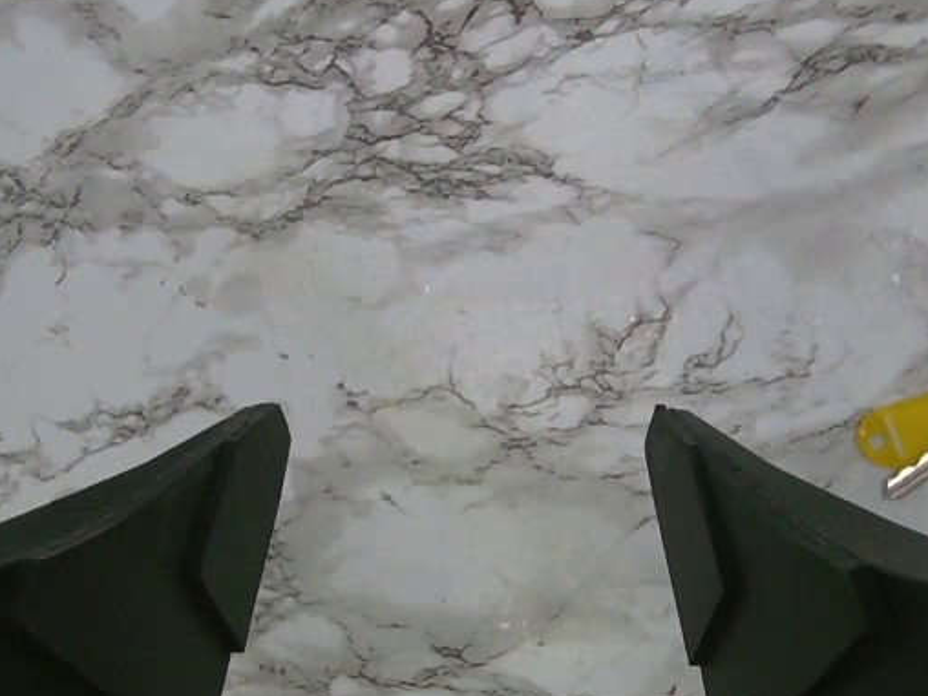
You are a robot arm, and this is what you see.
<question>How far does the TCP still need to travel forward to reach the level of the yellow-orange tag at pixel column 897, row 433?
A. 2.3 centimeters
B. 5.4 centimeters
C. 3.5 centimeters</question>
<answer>B.</answer>
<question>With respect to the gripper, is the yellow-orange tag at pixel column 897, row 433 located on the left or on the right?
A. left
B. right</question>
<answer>B.</answer>
